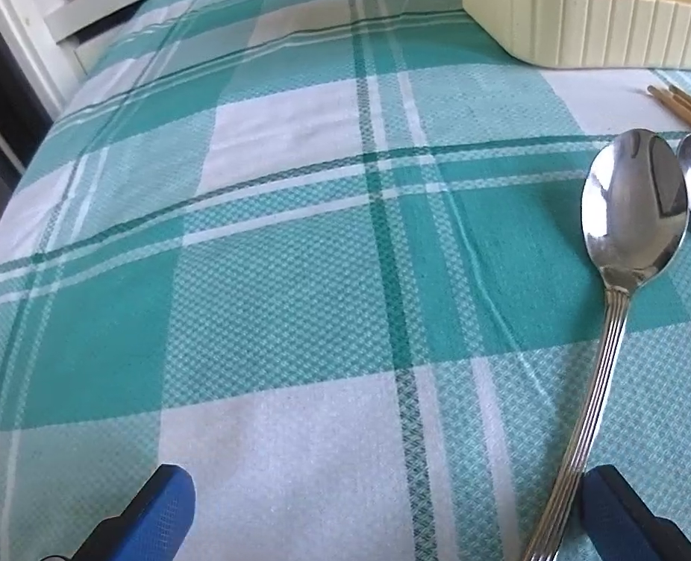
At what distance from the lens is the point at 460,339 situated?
0.130m

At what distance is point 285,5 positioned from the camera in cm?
34.6

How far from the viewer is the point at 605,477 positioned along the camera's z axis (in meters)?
0.085

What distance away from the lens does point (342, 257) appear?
0.158 metres

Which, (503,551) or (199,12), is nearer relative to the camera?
(503,551)

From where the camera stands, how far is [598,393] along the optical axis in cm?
11.1

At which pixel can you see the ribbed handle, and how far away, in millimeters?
(604, 370), 114 millimeters

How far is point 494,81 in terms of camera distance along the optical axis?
0.213 metres

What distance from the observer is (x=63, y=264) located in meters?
0.194

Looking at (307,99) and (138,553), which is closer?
(138,553)

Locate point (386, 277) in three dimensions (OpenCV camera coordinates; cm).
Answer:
(1.3, -0.1, 14.9)

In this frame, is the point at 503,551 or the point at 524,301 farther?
the point at 524,301

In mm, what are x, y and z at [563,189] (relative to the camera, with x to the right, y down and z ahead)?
(81, -36, 159)

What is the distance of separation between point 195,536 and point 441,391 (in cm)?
8.1

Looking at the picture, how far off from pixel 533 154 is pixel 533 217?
0.123 ft

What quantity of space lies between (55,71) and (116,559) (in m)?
0.701

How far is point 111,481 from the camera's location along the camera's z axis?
0.124 meters

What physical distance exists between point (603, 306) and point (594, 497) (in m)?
0.063
